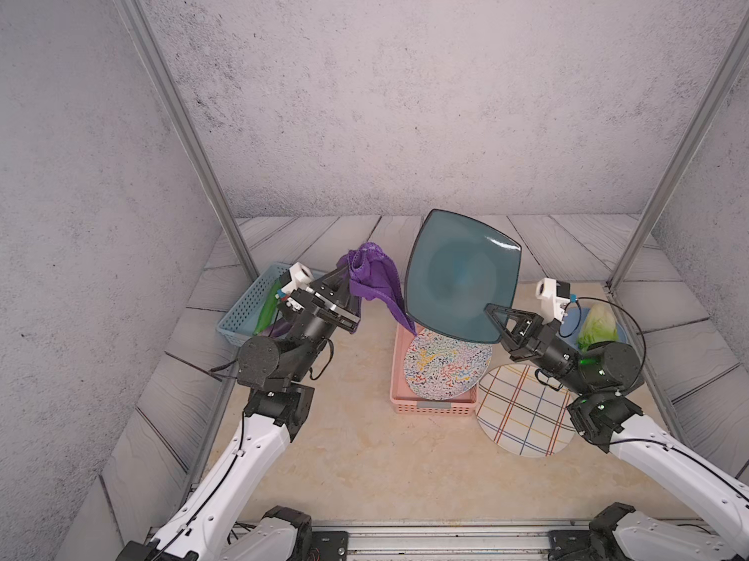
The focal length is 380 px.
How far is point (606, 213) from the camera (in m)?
1.078
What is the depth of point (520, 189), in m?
1.024
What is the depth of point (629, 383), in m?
0.499
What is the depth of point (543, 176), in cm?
99.2
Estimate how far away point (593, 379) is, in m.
0.529
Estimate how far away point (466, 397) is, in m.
0.902
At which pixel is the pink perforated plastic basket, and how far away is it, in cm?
(403, 401), 88.9 cm
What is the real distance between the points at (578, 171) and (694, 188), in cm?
27.4
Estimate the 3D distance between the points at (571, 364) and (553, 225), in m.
0.646
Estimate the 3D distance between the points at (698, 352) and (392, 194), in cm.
86.5
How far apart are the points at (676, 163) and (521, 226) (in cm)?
39.6
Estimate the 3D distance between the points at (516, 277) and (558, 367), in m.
0.156
